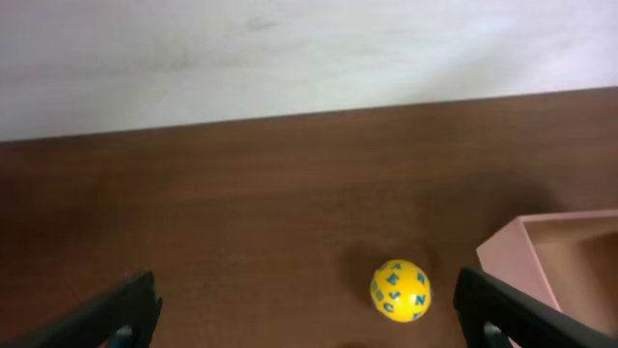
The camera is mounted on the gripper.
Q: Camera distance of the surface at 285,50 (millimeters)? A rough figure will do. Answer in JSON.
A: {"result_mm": 449}
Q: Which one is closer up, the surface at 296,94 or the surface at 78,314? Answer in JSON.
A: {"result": "surface at 78,314"}
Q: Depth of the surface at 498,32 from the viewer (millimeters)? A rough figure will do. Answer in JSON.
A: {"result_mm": 449}
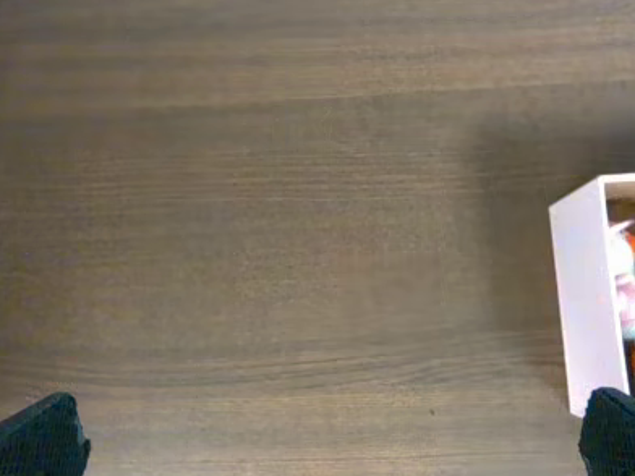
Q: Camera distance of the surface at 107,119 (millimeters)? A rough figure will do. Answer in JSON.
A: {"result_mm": 534}
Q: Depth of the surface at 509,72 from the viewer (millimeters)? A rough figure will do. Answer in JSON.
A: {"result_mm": 507}
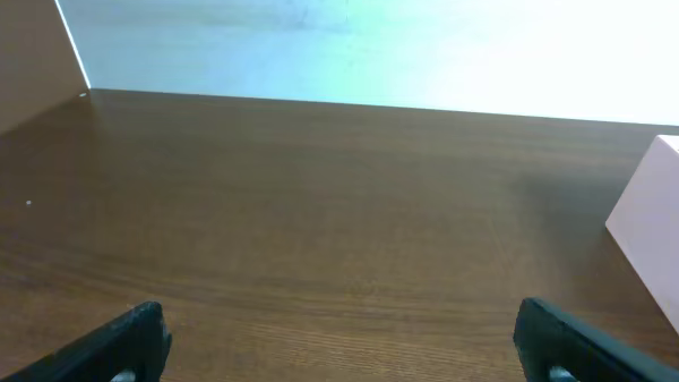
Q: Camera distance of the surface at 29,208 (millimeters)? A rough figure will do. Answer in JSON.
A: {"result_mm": 394}
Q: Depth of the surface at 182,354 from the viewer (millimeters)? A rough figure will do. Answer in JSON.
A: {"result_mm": 261}
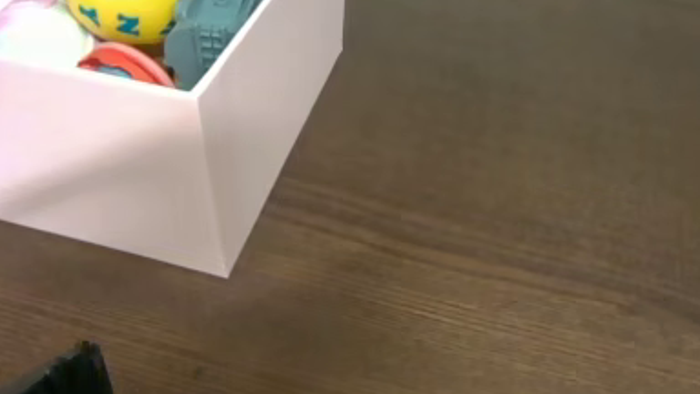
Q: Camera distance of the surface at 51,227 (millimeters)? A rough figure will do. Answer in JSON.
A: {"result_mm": 272}
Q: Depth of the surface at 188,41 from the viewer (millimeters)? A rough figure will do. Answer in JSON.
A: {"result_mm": 278}
